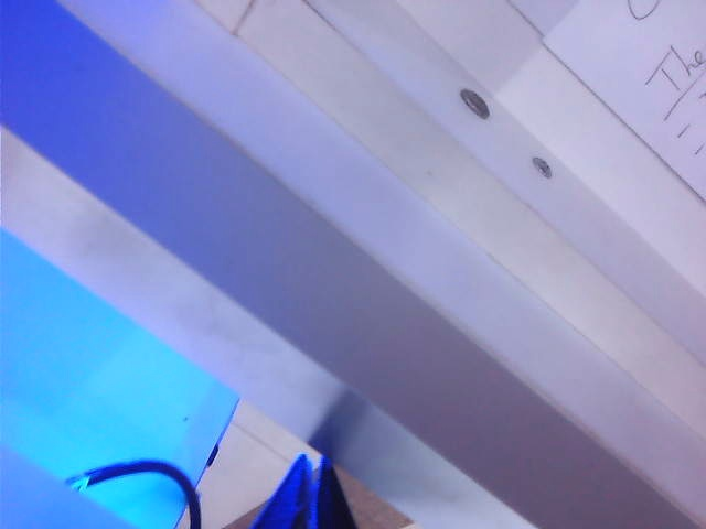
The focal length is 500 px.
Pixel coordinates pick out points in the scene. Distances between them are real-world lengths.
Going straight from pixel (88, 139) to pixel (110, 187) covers 0.9 cm.
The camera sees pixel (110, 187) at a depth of 9.0 cm.
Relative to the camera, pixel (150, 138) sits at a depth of 9.0 cm.
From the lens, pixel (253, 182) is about 9.2 cm away.
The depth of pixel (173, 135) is 9.0 cm.
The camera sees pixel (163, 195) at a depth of 9.1 cm.
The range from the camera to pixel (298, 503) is 7.9 cm.
